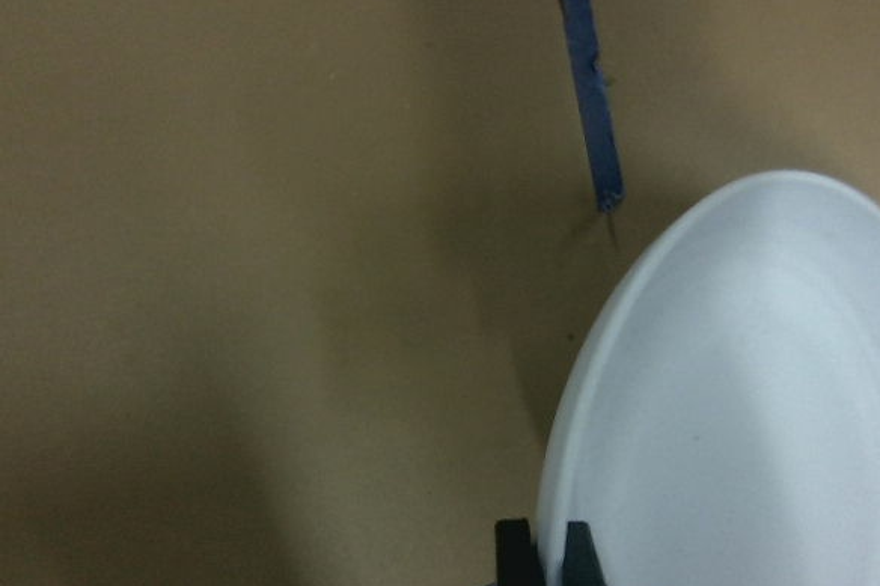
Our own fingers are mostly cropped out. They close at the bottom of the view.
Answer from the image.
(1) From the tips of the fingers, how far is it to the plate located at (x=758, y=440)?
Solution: around 3.7 inches
